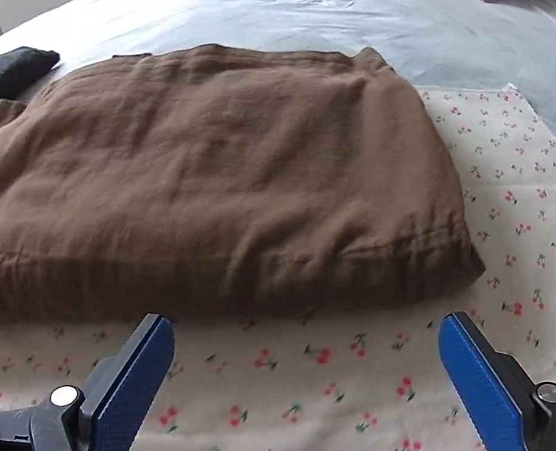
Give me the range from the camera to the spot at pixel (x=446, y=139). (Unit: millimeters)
364

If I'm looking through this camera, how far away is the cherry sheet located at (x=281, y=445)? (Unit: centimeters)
20.5

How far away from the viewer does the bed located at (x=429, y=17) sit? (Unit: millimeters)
610

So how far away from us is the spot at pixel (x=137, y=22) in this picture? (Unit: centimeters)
70.7

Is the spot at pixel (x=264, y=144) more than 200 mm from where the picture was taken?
yes

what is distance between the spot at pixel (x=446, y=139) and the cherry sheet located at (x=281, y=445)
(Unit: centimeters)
32.8

